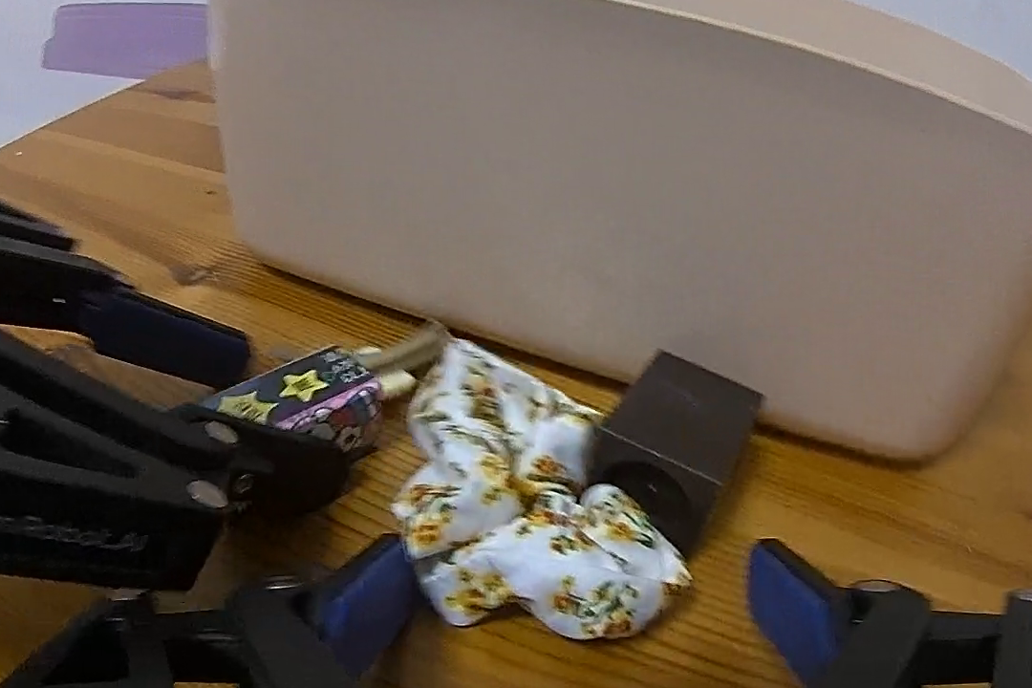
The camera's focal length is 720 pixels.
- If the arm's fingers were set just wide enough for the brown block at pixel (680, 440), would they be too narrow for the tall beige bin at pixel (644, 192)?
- Yes.
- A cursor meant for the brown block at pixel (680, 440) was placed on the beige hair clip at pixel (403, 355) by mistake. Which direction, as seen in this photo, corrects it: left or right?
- Right.
